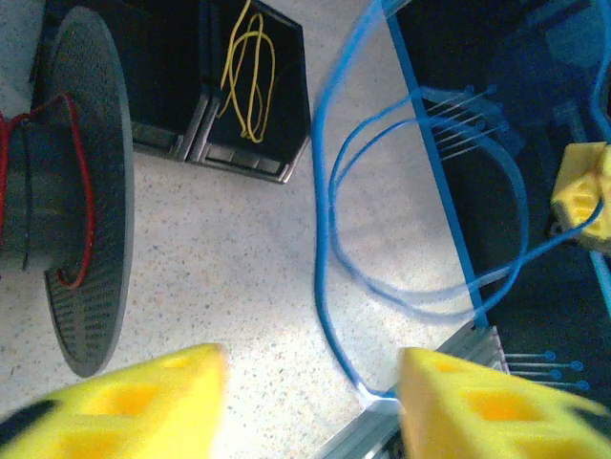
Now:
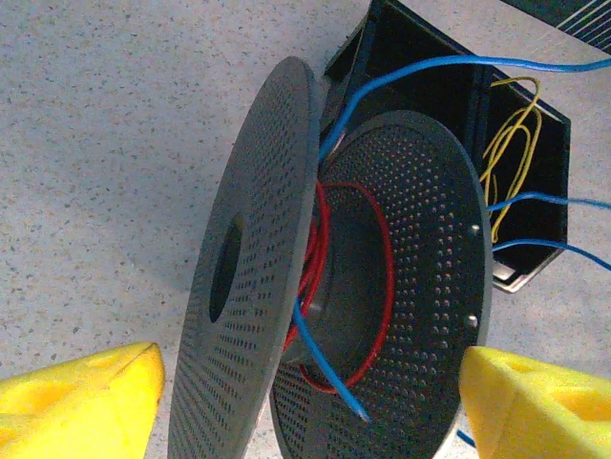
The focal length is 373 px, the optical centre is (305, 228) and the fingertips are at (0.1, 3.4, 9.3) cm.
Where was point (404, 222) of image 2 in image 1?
[92, 118]
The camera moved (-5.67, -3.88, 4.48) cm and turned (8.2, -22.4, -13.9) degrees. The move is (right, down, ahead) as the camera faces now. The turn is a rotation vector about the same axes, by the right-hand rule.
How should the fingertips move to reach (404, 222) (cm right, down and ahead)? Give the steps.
In image 1: (92, 118)
Lens distortion: small
Without the rotation = (92, 118) rotated by (-8.2, 22.4, 13.9) degrees = (281, 159)
Parallax in x = 281 - 404 = -123 px
Pixels from centre = 281 - 305 = -24 px
Depth = (focal length * move right - pixels from centre * move ahead) / parallax = (373 * (-5.67) - (-24) * 4.48) / (-123) = (-2114.91 - (-107.52)) / (-123) = -2007.39 / (-123) = 16.3 cm
Right of the camera = (x - centre x) * depth / focal length = (404 - 305) * 16.3 / 373 = 4.3 cm
Down from the camera = (y - centre y) * depth / focal length = (222 - 228) * 16.3 / 373 = -0.3 cm
From the fingertips = (right, down, depth) - fingertips = (4.3, -0.3, 16.3) - (0.1, 3.4, 9.3) = (4.2, -3.7, 7.0) cm
Between the fingers? no
